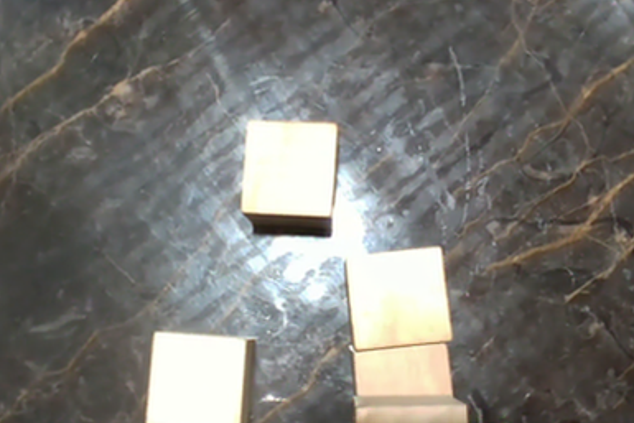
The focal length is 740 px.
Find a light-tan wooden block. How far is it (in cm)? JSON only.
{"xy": [200, 362], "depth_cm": 23.4}
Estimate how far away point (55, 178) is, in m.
0.271
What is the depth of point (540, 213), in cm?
25.9
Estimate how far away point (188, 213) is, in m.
0.267
